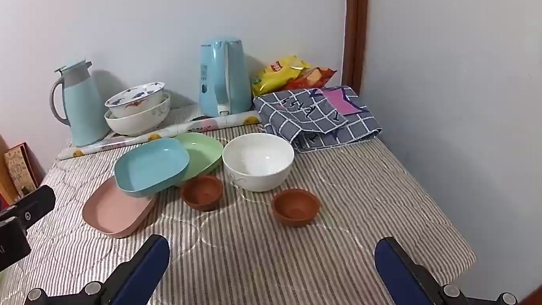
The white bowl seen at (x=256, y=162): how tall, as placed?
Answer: 0.060 m
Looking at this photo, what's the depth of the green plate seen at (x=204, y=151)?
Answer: 0.500 m
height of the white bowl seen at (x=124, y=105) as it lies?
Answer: 0.110 m
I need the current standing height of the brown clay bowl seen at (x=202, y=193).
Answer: 0.027 m
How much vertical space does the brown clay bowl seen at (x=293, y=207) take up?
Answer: 0.030 m
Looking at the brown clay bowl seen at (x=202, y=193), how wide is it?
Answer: 0.071 m
